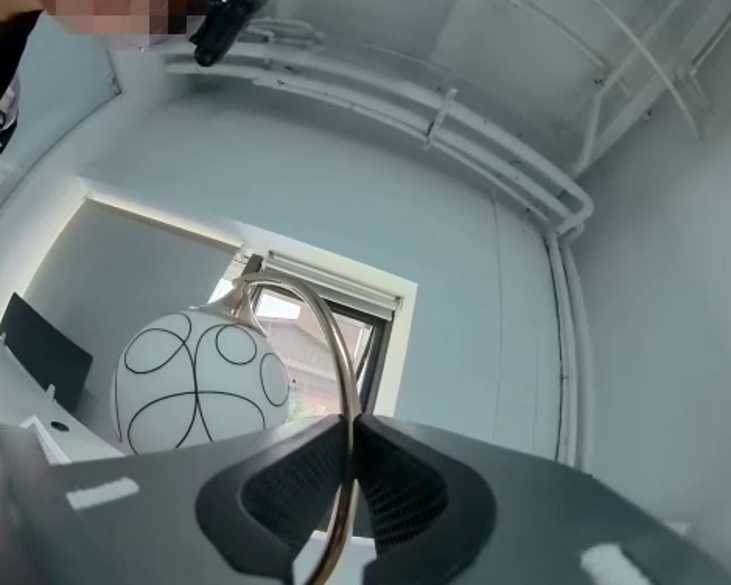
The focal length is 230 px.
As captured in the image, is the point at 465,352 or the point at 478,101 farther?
the point at 478,101

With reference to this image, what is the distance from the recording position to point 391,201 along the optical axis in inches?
48.81

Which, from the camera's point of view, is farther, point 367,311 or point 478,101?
point 478,101

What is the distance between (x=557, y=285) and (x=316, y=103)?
2.184 meters

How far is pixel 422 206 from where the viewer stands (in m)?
1.298

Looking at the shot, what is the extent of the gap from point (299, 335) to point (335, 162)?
98.5 centimetres

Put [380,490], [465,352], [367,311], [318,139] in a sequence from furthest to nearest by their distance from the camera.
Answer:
[318,139]
[367,311]
[465,352]
[380,490]

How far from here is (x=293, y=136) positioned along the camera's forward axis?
127.6 cm

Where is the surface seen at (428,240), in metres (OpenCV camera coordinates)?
(0.330, -0.275, 1.199)

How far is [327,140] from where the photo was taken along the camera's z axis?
1.329 metres

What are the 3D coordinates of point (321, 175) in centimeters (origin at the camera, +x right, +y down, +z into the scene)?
(-23.7, -63.7, 118.8)

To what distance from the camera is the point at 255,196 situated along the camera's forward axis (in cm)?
102.4

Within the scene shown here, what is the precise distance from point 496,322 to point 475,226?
61.9 centimetres

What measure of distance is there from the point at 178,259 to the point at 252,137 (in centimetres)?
84.2

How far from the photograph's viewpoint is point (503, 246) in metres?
1.376

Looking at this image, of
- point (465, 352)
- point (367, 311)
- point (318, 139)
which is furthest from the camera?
point (318, 139)

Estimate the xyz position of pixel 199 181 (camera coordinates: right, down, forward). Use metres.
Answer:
(-0.834, -0.570, 0.982)

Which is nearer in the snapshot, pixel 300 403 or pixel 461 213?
pixel 300 403

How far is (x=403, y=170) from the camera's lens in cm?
139.3

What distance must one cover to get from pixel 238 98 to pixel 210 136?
21.41 inches

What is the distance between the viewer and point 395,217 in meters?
1.202

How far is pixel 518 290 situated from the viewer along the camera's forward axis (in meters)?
1.264

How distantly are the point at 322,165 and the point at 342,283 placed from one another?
68.9cm
